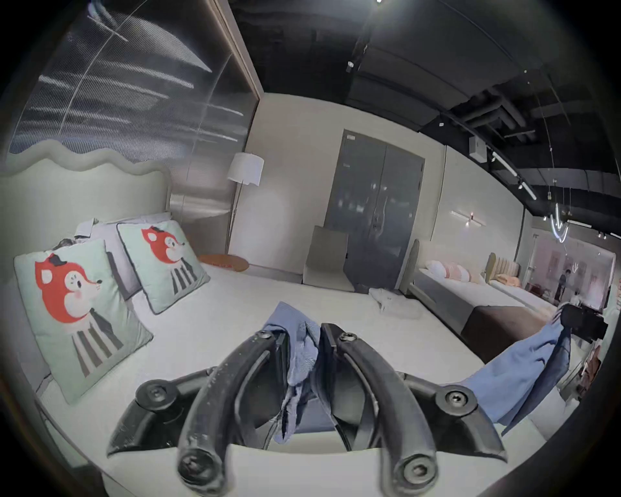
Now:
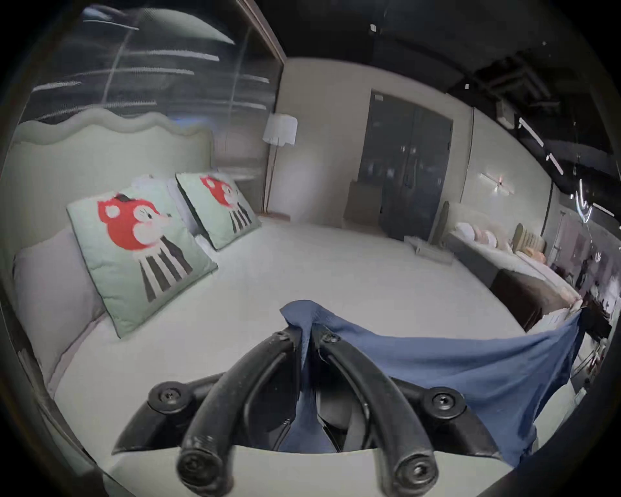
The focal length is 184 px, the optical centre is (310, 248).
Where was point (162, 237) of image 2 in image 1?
[91, 309]
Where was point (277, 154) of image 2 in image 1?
[241, 193]
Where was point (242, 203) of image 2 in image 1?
[187, 257]
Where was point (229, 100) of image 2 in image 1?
[194, 134]
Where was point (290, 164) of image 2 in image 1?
[256, 204]
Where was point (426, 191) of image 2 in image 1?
[395, 231]
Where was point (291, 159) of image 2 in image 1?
[257, 199]
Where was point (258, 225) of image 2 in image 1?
[205, 281]
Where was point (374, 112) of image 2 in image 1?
[344, 152]
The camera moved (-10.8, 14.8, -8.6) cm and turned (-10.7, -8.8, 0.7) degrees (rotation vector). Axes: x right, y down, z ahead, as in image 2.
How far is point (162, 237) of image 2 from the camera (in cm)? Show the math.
Match in image 1: (91, 309)
Lens distortion: too large to triangulate
Estimated depth ≈ 42.1 cm
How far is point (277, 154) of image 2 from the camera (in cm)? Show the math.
Match in image 1: (241, 193)
Lens distortion: too large to triangulate
Estimated depth ≈ 249.7 cm
